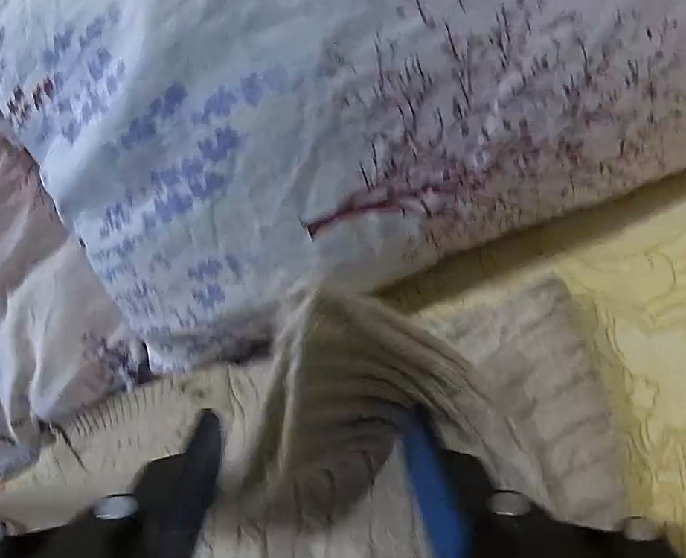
Input: Give me the depth of the surface at (x=542, y=344). Report lengths in m.
Output: Approximately 0.122 metres.
Input: the depth at the surface at (x=608, y=198)? Report lengths in m.
Output: The camera is 0.147 metres from the surface at (x=608, y=198).
Input: Is it the surface at (x=25, y=329) or the surface at (x=501, y=519) that's closer to the camera?
Output: Looks like the surface at (x=501, y=519).
Input: what is distance between the surface at (x=251, y=387) and the surface at (x=608, y=375)
Report lengths in m.
Output: Just about 0.152 metres.
